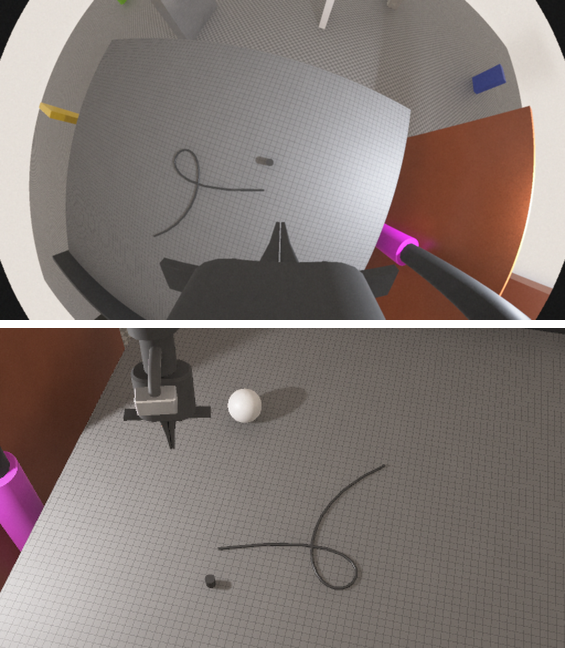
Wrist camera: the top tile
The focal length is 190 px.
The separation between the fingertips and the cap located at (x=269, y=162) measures 297 mm.
